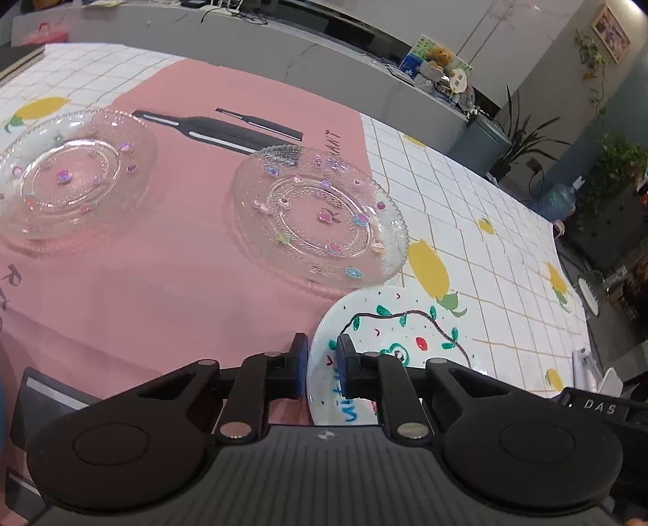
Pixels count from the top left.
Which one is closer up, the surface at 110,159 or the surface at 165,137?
The surface at 110,159
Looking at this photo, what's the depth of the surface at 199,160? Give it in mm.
Approximately 215 millimeters
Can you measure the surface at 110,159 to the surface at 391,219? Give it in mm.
Approximately 244 millimeters
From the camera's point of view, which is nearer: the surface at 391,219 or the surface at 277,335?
The surface at 277,335
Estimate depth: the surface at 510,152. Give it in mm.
Approximately 1572 millimeters
